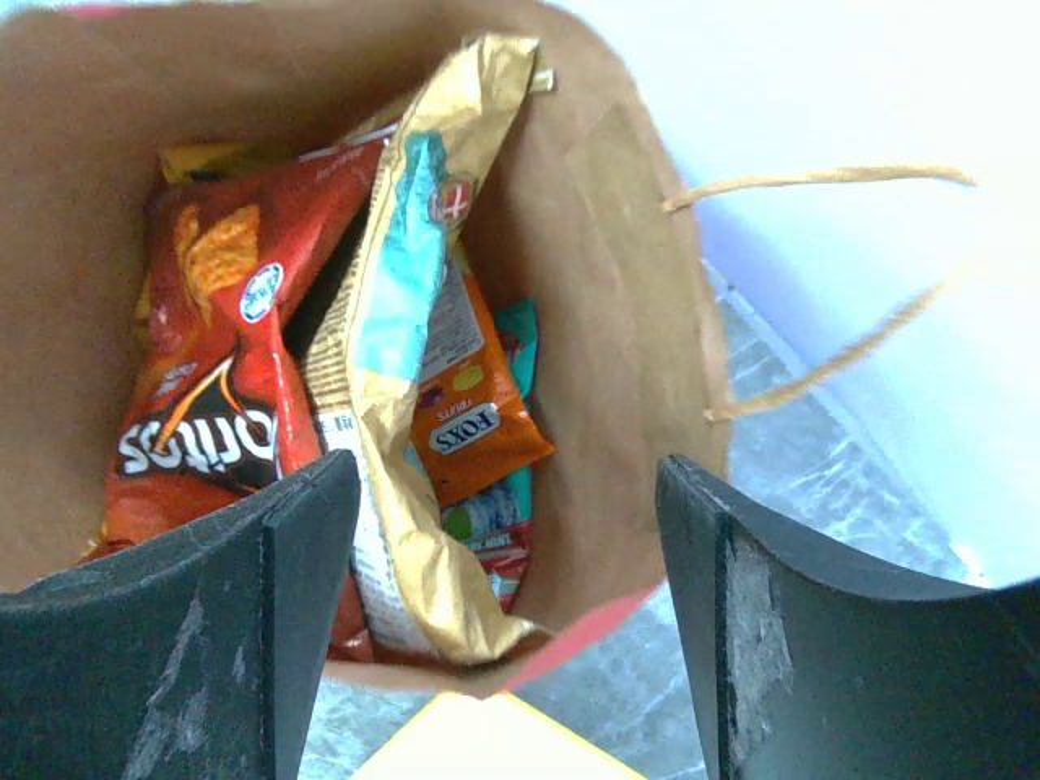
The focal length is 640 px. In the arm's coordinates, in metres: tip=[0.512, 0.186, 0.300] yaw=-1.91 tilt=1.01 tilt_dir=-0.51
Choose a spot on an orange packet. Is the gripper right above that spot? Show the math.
Orange packet: at (475, 431)
Where the gripper would land: (434, 454)
Gap right in the picture ≈ 0.018 m
Gap up in the picture ≈ 0.012 m
Picture right, in the arm's axes = (cos(yaw), sin(yaw)) = (cos(-1.91), sin(-1.91)) = (-0.333, -0.943)
Picture up, in the arm's axes = (-sin(yaw), cos(yaw)) = (0.943, -0.333)
Move = gap right × picture right + gap up × picture up = 0.018 × (-0.333, -0.943) + 0.012 × (0.943, -0.333) = (0.005, -0.021) m
Goal = tip + move = (0.512, 0.186) + (0.005, -0.021) = (0.517, 0.165) m
Distance to move = √(0.005² + (-0.021)²) = 0.022 m
Lined up (within 0.02 m)? 0.022 ≥ 0.02, so no
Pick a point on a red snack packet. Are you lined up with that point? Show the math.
Red snack packet: at (218, 423)
Where the gripper would land: (434, 454)
Gap right in the picture ≈ -0.094 m
Gap up in the picture ≈ 0.012 m
Picture right, in the arm's axes = (cos(yaw), sin(yaw)) = (cos(-1.91), sin(-1.91)) = (-0.333, -0.943)
Picture up, in the arm's axes = (-sin(yaw), cos(yaw)) = (0.943, -0.333)
Move = gap right × picture right + gap up × picture up = -0.094 × (-0.333, -0.943) + 0.012 × (0.943, -0.333) = (0.043, 0.085) m
Goal = tip + move = (0.512, 0.186) + (0.043, 0.085) = (0.555, 0.271) m
Distance to move = √(0.043² + 0.085²) = 0.095 m
Lined up (within 0.02 m)? 0.095 ≥ 0.02, so no
